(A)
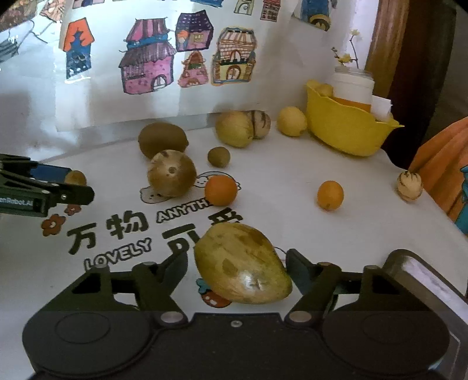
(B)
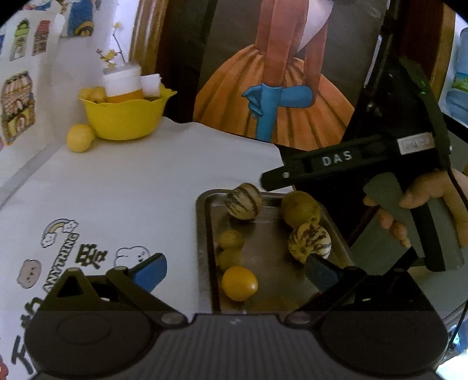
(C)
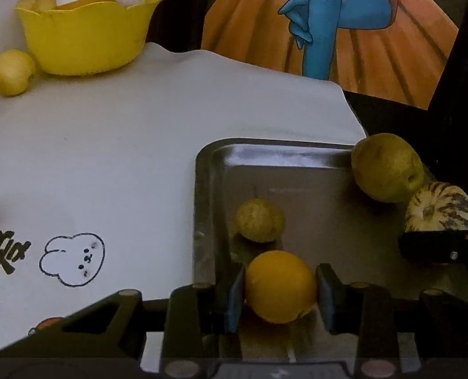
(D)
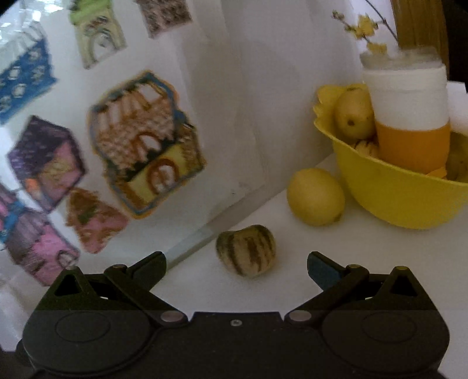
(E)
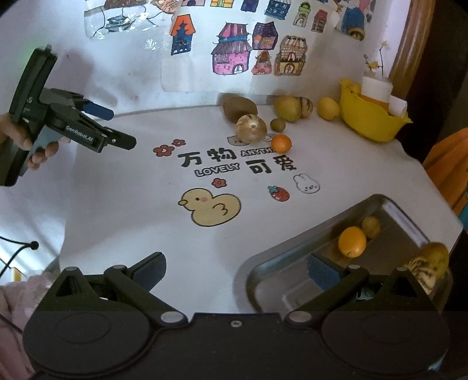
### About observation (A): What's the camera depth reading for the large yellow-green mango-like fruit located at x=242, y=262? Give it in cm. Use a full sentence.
The camera depth at the large yellow-green mango-like fruit located at x=242, y=262 is 11.7 cm.

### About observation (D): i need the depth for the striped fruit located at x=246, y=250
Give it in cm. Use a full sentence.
The camera sees the striped fruit located at x=246, y=250 at a depth of 17.3 cm.

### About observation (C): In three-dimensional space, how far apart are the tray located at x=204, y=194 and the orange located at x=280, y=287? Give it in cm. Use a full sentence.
Measured point to point, the tray located at x=204, y=194 and the orange located at x=280, y=287 are 9.5 cm apart.

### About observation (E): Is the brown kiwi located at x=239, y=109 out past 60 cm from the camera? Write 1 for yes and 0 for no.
0

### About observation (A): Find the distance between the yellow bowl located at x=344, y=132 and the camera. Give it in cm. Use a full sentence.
The yellow bowl located at x=344, y=132 appears at a camera distance of 32.7 cm.

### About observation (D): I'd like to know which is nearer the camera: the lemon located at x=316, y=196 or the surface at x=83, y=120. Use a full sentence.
Between the lemon located at x=316, y=196 and the surface at x=83, y=120, the one that comes first in depth is the surface at x=83, y=120.

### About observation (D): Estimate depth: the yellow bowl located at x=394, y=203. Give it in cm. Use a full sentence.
The camera sees the yellow bowl located at x=394, y=203 at a depth of 14.5 cm.

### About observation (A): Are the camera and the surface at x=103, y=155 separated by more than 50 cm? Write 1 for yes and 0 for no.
0

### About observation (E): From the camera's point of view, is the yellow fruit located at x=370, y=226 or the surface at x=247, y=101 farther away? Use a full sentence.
As for the surface at x=247, y=101 and the yellow fruit located at x=370, y=226, the farther away is the surface at x=247, y=101.

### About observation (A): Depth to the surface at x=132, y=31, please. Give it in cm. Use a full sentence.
Along the camera's viewing axis, the surface at x=132, y=31 is 19.3 cm out.

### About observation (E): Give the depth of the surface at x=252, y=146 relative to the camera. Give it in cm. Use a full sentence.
The range from the camera to the surface at x=252, y=146 is 34.9 cm.

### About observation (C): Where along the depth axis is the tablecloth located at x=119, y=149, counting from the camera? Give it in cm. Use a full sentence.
The tablecloth located at x=119, y=149 appears at a camera distance of 26.6 cm.

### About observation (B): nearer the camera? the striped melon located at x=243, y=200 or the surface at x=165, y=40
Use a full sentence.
For the striped melon located at x=243, y=200 versus the surface at x=165, y=40, closer to the camera is the striped melon located at x=243, y=200.

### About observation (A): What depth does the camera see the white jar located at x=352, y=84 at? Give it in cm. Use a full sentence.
Measured from the camera, the white jar located at x=352, y=84 is 30.4 cm away.

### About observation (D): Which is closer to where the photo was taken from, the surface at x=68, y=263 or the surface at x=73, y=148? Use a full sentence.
In the comparison between the surface at x=68, y=263 and the surface at x=73, y=148, the closer to the camera is the surface at x=73, y=148.

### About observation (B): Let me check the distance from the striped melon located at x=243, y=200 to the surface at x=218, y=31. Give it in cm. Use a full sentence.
A straight line from the striped melon located at x=243, y=200 to the surface at x=218, y=31 would be 61.7 cm long.

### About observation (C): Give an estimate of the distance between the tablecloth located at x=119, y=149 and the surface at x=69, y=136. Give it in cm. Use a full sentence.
The Euclidean distance from the tablecloth located at x=119, y=149 to the surface at x=69, y=136 measures 5.6 cm.

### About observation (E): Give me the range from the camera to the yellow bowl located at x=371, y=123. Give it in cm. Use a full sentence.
The depth of the yellow bowl located at x=371, y=123 is 40.7 cm.

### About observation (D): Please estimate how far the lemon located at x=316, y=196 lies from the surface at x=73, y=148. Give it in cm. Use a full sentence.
Measured in 3D, the distance from the lemon located at x=316, y=196 to the surface at x=73, y=148 is 20.3 cm.

